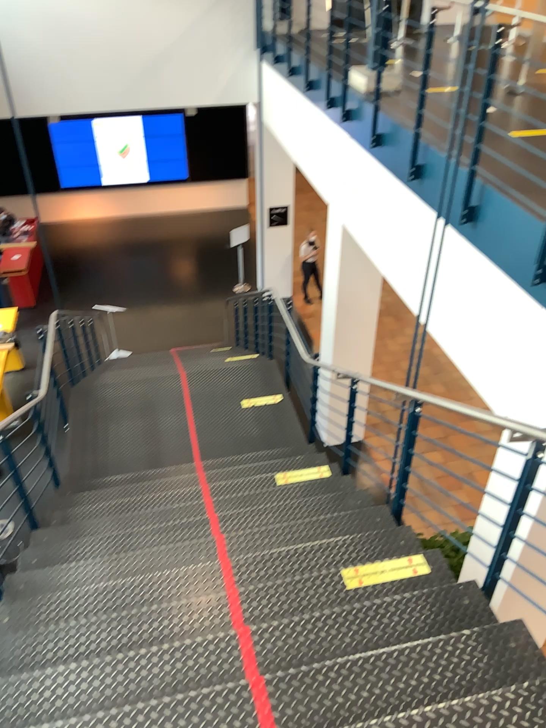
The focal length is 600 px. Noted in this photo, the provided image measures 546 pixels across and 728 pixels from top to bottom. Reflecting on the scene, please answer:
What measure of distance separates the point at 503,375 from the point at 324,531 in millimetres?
1601

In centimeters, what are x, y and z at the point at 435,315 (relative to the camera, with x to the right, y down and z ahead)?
(130, -32, 480)

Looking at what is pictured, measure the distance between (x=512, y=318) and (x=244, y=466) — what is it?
2.33m

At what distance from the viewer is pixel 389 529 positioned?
3301mm

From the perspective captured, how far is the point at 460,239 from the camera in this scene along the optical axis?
13.7 feet

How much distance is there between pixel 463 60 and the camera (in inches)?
94.5

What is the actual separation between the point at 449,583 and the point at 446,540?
0.27 m

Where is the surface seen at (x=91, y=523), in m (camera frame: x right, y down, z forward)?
(-1.16, 1.07, 3.86)

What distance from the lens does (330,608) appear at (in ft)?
8.29

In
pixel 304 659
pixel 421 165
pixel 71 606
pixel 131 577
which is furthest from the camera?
pixel 421 165

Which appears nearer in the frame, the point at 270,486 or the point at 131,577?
the point at 131,577

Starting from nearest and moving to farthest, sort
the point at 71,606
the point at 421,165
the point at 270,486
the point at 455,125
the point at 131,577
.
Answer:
the point at 455,125 < the point at 71,606 < the point at 131,577 < the point at 270,486 < the point at 421,165

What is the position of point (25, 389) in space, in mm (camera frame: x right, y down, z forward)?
(-1569, 213, 3838)

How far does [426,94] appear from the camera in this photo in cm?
440

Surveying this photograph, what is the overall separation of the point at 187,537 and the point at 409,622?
5.01 ft

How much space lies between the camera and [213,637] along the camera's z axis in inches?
95.4

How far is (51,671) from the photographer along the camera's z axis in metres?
2.33

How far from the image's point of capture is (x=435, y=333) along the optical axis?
4797 mm

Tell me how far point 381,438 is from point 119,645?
2.21 m

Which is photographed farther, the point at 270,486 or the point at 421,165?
the point at 421,165

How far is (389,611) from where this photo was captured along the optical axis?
8.09 feet

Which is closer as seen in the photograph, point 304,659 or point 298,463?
point 304,659

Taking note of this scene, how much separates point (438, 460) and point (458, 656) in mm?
1027
